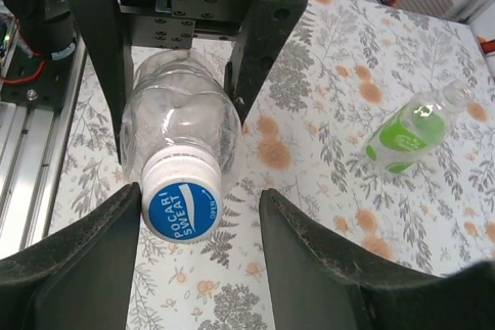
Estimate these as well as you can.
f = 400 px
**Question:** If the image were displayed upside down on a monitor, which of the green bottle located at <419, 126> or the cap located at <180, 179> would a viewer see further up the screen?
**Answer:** the cap

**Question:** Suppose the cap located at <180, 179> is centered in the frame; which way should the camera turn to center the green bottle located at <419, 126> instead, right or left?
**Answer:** right

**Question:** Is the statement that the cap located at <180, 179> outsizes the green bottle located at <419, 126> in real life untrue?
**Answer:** yes

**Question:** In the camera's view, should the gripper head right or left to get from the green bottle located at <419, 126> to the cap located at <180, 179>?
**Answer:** left

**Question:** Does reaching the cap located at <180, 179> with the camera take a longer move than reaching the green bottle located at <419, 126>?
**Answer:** no

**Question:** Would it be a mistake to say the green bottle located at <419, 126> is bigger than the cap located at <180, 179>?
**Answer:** no

